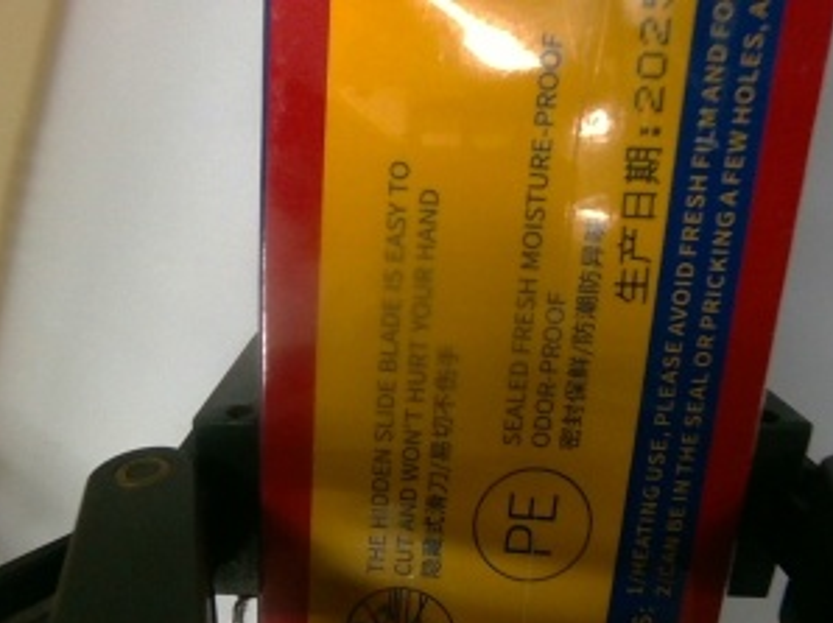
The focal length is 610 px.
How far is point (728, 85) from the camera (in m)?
0.056
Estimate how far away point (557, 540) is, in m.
0.065
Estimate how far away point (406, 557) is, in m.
0.067
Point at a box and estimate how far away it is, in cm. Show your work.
Location: (535, 155)
Opposite edges: (263, 331), (769, 335)
Size in pixels = sqrt((769 - 263)**2 + (335 - 331)**2) = 506 px
True size ~ 5.1 cm
Distance from the camera = focal length * true size / size in pixels = 610 * 5.1 / 506 = 6.1 cm
